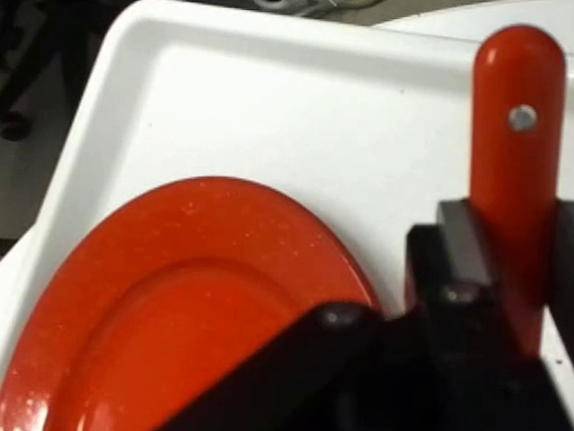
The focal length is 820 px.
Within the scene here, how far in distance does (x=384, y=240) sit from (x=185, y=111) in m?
0.148

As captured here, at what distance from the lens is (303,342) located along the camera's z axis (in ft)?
0.378

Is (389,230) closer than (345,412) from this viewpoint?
No

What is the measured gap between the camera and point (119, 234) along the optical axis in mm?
415

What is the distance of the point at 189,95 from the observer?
438 millimetres

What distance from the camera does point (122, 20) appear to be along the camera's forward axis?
0.451 metres

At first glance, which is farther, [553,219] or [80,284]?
[80,284]

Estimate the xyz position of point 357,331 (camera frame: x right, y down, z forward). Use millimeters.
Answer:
(10, 16, 116)

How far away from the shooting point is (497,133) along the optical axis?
148 millimetres

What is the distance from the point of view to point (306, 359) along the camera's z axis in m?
0.111

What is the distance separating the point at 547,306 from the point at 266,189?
207mm

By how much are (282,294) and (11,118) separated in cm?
152.4

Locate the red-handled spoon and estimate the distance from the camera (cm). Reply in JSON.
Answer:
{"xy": [518, 150], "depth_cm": 14.8}

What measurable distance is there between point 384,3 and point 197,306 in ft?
3.622

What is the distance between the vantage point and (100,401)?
0.422 metres

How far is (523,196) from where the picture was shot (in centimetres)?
15.2

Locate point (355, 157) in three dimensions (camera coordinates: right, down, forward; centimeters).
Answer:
(3.1, -2.6, 36.3)

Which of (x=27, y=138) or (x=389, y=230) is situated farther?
(x=27, y=138)
